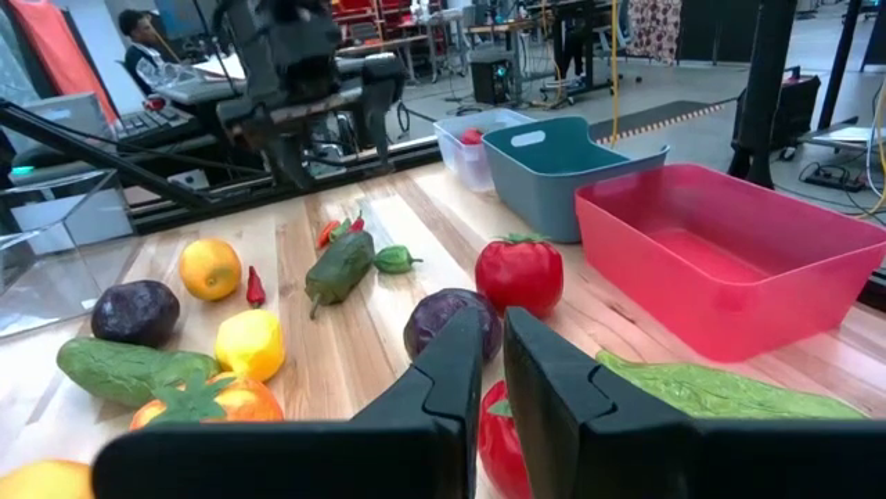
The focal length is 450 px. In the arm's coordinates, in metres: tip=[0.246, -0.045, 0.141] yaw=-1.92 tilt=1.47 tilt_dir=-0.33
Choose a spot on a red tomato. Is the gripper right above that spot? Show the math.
Red tomato: at (518, 270)
Going straight down, the gripper lands: below the picture
Error right in the picture ~ 0.025 m
Error up in the picture ~ 0.194 m
Picture right, in the arm's axes = (cos(yaw), sin(yaw)) = (cos(-1.92), sin(-1.92)) = (-0.342, -0.940)
Picture up, in the arm's axes = (-sin(yaw), cos(yaw)) = (0.940, -0.342)
Move = error right * picture right + error up * picture up = 0.025 * (-0.342, -0.940) + 0.194 * (0.940, -0.342) = (0.174, -0.090) m
Target = tip + move = (0.246, -0.045) + (0.174, -0.090) = (0.420, -0.135) m
Length of the move = sqrt(0.174**2 + (-0.090)**2) = 0.196 m
Lined up (within 0.02 m)? 0.196 >= 0.02, so no
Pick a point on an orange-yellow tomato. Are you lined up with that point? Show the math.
Orange-yellow tomato: at (247, 401)
Going straight down, the gripper lands: below the picture
Error right in the picture ~ -0.136 m
Error up in the picture ~ 0.092 m
Picture right, in the arm's axes = (cos(yaw), sin(yaw)) = (cos(-1.92), sin(-1.92)) = (-0.342, -0.940)
Picture up, in the arm's axes = (-sin(yaw), cos(yaw)) = (0.940, -0.342)
Move = error right * picture right + error up * picture up = -0.136 * (-0.342, -0.940) + 0.092 * (0.940, -0.342) = (0.133, 0.096) m
Target = tip + move = (0.246, -0.045) + (0.133, 0.096) = (0.379, 0.051) m
Length of the move = sqrt(0.133**2 + 0.096**2) = 0.164 m
Lined up (within 0.02 m)? 0.164 >= 0.02, so no
